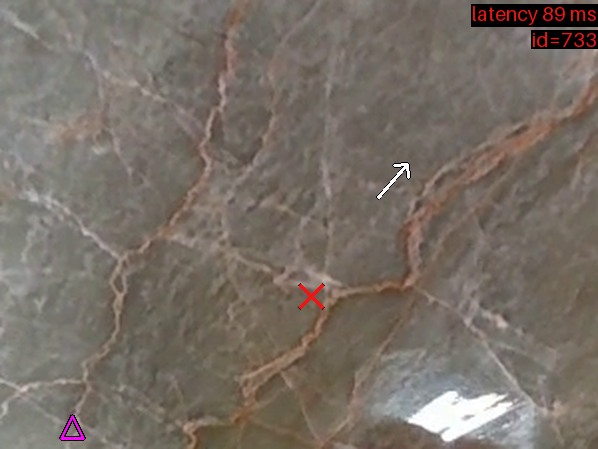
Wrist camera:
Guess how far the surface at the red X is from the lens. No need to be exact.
9 cm

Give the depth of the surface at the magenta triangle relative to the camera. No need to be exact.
10 cm

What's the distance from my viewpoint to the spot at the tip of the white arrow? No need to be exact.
8 cm

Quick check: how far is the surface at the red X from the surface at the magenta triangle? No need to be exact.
4 cm

